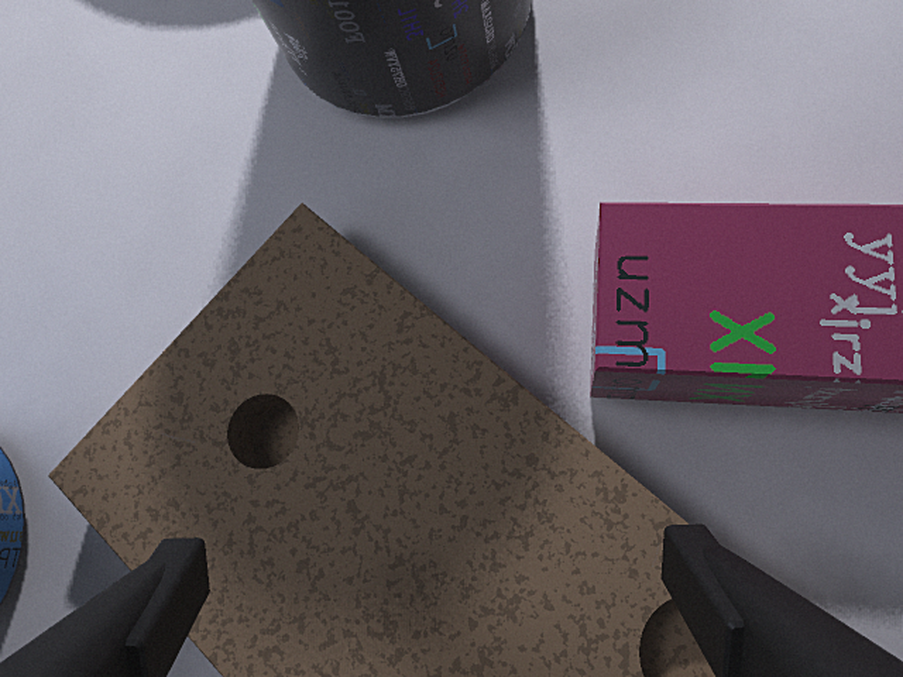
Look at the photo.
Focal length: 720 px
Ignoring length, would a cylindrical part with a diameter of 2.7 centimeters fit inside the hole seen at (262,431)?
no

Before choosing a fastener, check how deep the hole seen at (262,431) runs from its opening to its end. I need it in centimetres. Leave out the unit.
1.4

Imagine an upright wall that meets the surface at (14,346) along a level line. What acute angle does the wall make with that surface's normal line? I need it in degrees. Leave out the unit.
0

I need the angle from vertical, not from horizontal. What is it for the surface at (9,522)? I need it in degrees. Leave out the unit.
0

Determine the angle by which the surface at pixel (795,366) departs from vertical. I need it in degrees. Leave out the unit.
90

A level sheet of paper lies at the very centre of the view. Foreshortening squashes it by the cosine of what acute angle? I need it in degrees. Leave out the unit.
17

